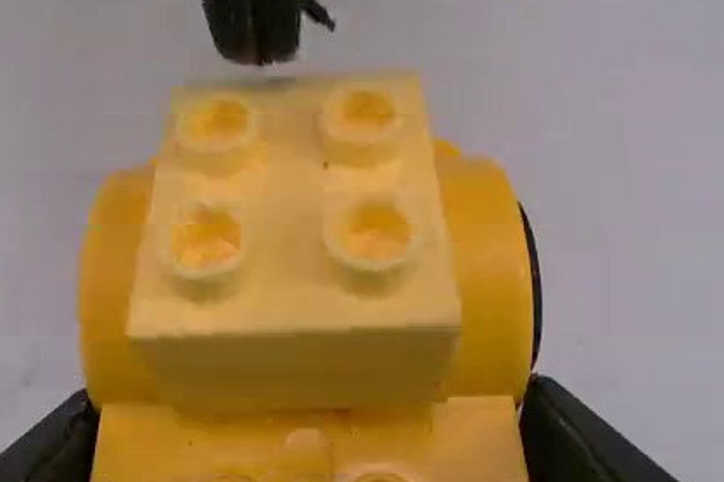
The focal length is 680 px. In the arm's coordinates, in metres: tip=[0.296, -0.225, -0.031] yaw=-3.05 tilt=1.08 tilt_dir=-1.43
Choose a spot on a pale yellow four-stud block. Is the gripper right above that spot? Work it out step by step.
Pale yellow four-stud block: pixel (296, 213)
Spot straight below the gripper: (313, 420)
Offset right in the picture ~ 0.002 m
Offset up in the picture ~ 0.011 m
Picture right, in the arm's axes = (cos(yaw), sin(yaw)) = (cos(-3.05), sin(-3.05)) = (-0.996, -0.091)
Picture up, in the arm's axes = (-sin(yaw), cos(yaw)) = (0.091, -0.996)
Move = offset right * picture right + offset up * picture up = 0.002 * (-0.996, -0.091) + 0.011 * (0.091, -0.996) = (-0.001, -0.011) m
Goal = tip + move = (0.296, -0.225) + (-0.001, -0.011) = (0.295, -0.236) m
Distance to move = sqrt((-0.001)**2 + (-0.011)**2) = 0.011 m
Lined up (within 0.02 m)? 0.011 < 0.02, so yes
